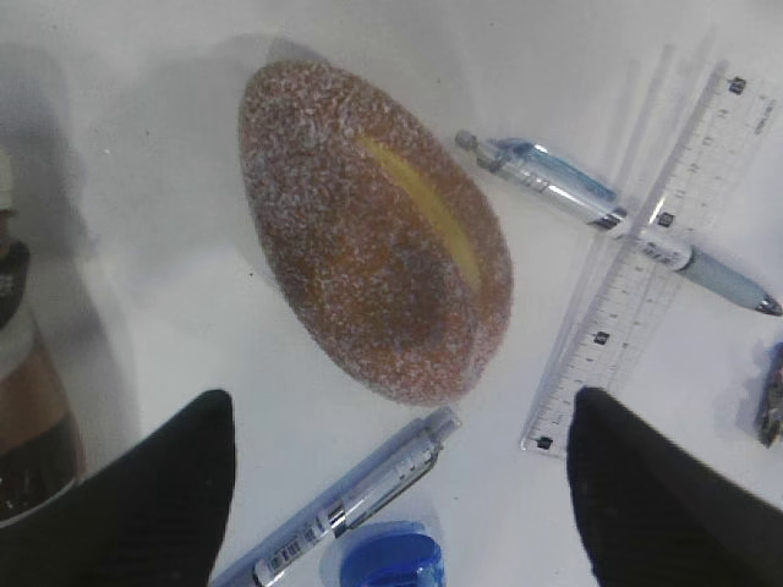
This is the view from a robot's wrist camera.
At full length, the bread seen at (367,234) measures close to 11 cm.
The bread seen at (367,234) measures 6 cm across.
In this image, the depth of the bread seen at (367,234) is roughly 14 cm.
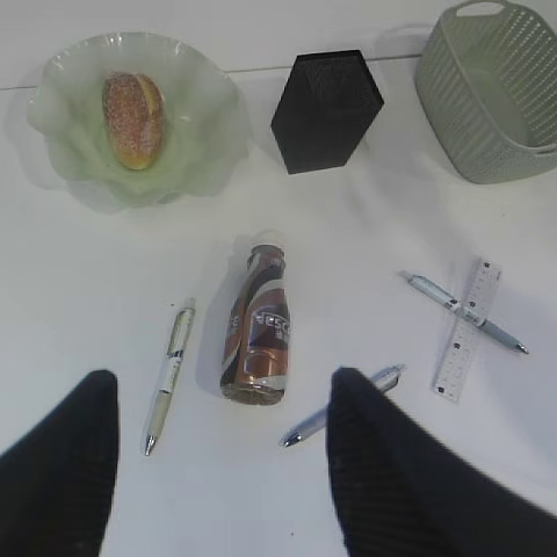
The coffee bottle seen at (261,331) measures 5 cm across.
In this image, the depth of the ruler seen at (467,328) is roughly 59 cm.
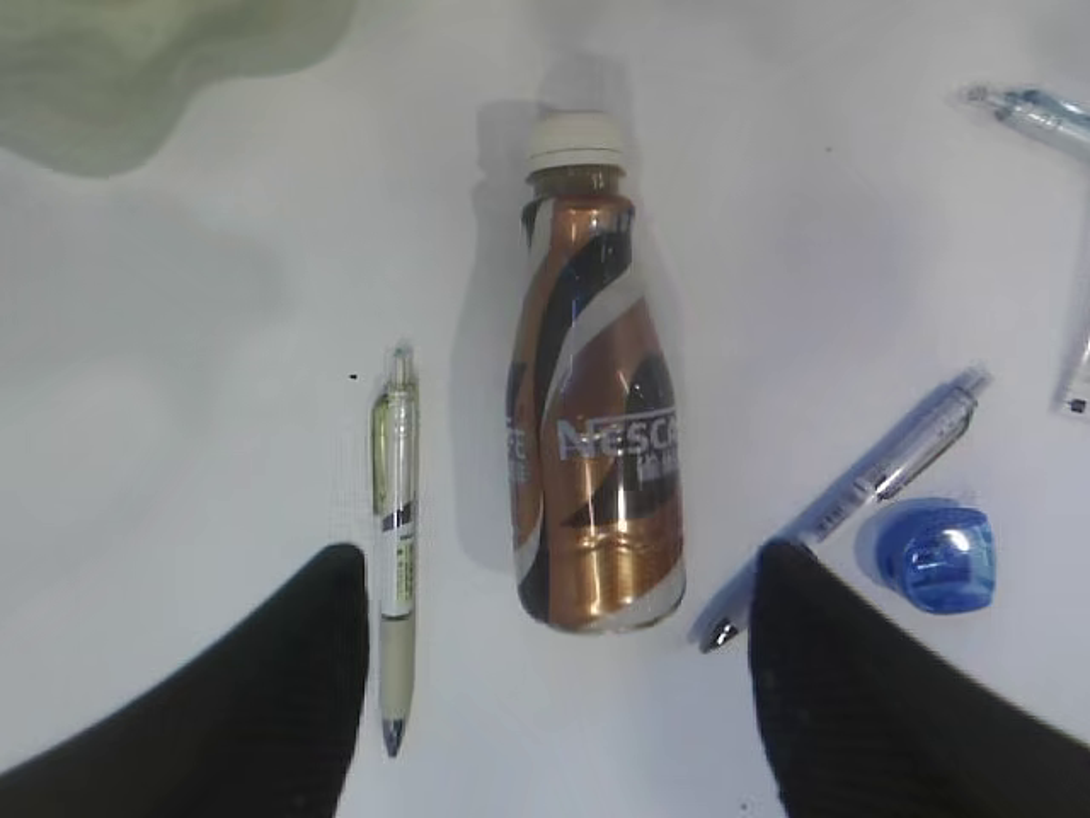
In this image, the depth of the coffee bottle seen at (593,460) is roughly 25 cm.
